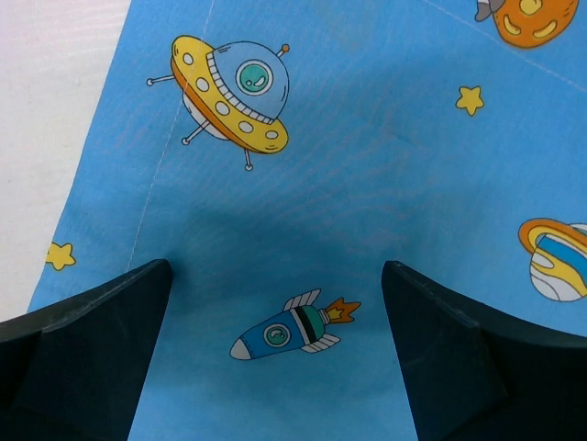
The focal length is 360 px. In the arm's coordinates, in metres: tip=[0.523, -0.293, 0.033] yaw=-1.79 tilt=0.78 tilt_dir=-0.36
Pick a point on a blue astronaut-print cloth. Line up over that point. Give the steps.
Blue astronaut-print cloth: pixel (280, 147)
Where the gripper would land: (275, 265)
Offset right in the image: about 0.001 m
Offset up in the image: about 0.049 m
Image right, in the arm's axes = (cos(yaw), sin(yaw)) = (cos(-1.79), sin(-1.79)) = (-0.217, -0.976)
Image up, in the arm's axes = (-sin(yaw), cos(yaw)) = (0.976, -0.217)
Move = offset right * image right + offset up * image up = 0.001 * (-0.217, -0.976) + 0.049 * (0.976, -0.217) = (0.048, -0.012) m
Goal = tip + move = (0.523, -0.293) + (0.048, -0.012) = (0.571, -0.305) m
Length of the move = sqrt(0.048^2 + (-0.012)^2) = 0.049 m
Already lined up (within 0.02 m)? 0.049 >= 0.02, so no
